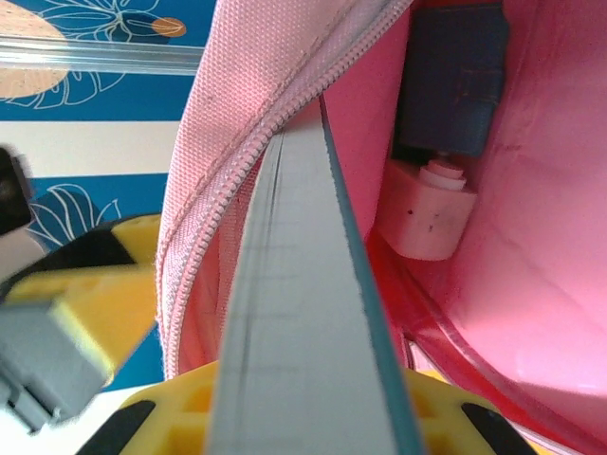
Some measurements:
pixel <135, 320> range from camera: 14.8 centimeters.
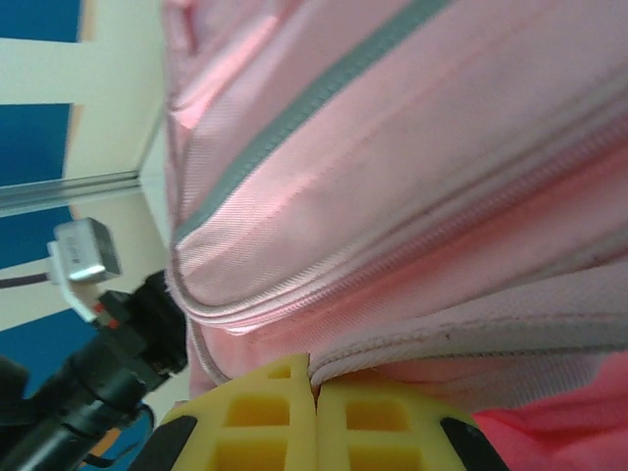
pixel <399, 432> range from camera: 6.1 centimeters.
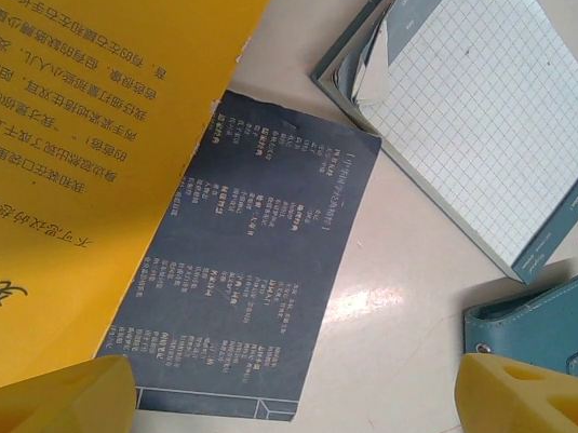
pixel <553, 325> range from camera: 21.9 centimeters.
